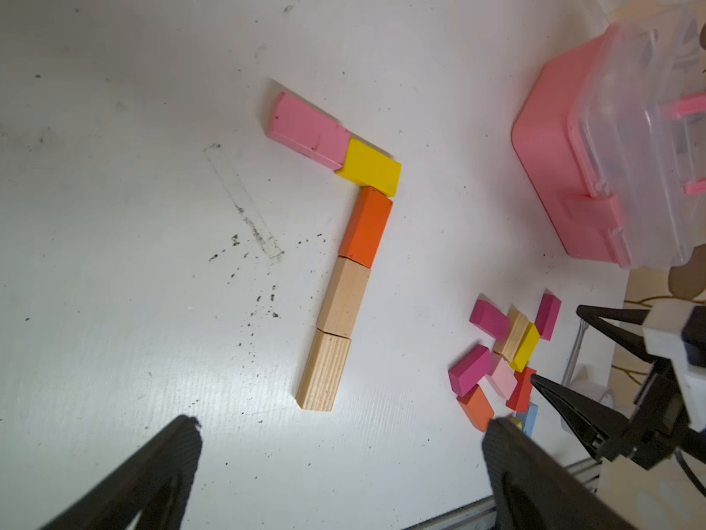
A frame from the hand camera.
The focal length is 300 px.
I want to know how far point <407, 189> is from the camera.
Answer: 28.9 centimeters
how far is it point <512, 292> to point <407, 189>
Answer: 22.5 centimeters
I want to know how far point <430, 138> is from the camera.
Answer: 29.9 centimeters
From the viewpoint of this shot, is point <512, 292> under 50 centimeters away?
Answer: yes
What's the depth to point <295, 414>?
Answer: 25.0 centimeters
What distance separates point <343, 470> from the camera?
Answer: 28.2 centimeters
What is the direct line distance between point <572, 373> and point <343, 470>?
Answer: 45.3 centimeters
